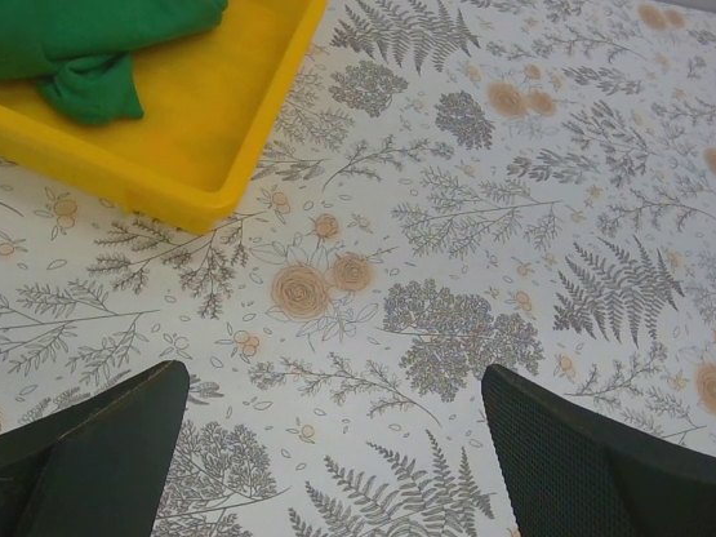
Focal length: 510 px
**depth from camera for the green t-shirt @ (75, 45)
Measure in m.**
0.312 metres

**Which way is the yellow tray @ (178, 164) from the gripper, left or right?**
left

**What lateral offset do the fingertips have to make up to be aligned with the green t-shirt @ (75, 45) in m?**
0.163 metres left

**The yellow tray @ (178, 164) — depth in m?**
0.345 metres

